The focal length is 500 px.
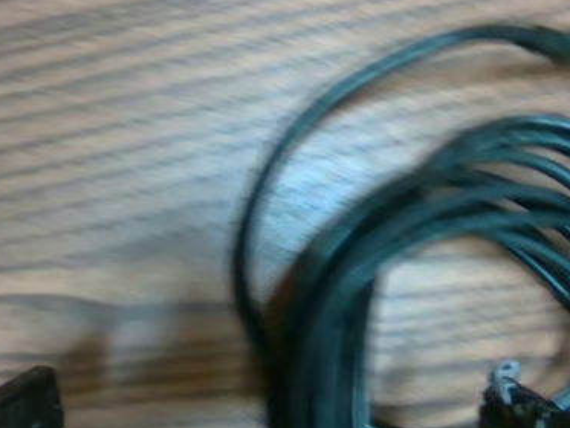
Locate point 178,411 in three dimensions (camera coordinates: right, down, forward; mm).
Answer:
(-28, 52, 130)

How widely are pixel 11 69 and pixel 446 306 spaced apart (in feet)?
0.461

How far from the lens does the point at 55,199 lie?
135 mm

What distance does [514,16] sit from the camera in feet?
0.513

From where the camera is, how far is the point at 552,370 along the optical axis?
14.0cm

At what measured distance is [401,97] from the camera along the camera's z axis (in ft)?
0.488

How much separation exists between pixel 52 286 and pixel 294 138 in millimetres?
78

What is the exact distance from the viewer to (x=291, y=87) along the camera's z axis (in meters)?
0.146

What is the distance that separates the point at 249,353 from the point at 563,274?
3.58 inches

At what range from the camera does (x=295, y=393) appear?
0.124m

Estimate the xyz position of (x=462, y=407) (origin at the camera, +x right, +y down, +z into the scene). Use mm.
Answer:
(49, 53, 136)

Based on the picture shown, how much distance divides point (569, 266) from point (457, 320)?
0.113ft

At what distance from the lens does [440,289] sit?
5.55 inches

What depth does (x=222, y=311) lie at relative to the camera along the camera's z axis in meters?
0.135

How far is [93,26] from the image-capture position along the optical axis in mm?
144

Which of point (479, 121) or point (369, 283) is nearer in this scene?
point (369, 283)

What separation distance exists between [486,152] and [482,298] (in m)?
0.042

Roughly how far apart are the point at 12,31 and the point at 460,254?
144 mm

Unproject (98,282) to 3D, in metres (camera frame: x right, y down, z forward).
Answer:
(-0.050, 0.018, 0.133)
